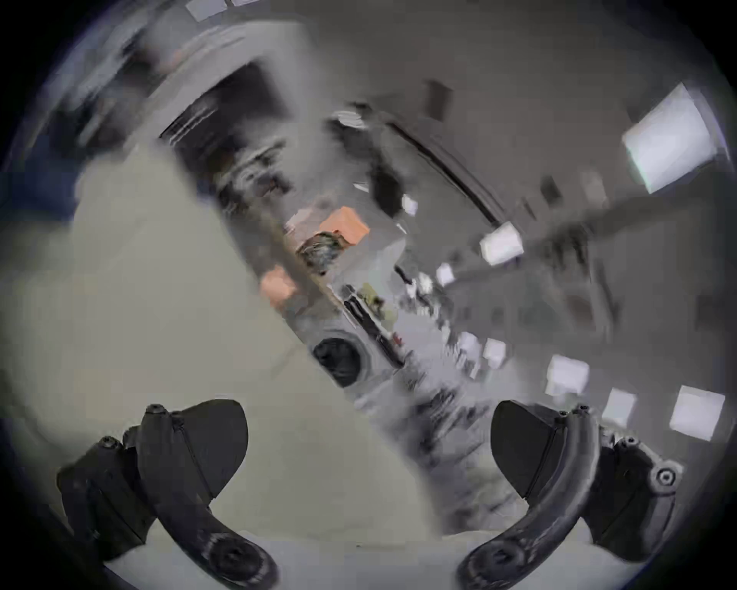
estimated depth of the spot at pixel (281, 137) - 3.95 m
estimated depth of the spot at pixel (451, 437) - 3.51 m
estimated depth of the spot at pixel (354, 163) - 6.00 m
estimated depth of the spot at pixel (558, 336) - 5.01 m
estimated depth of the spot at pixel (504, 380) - 5.72 m
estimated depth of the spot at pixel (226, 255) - 0.67 m
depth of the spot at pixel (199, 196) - 0.69 m
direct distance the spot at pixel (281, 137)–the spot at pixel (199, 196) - 4.76 m
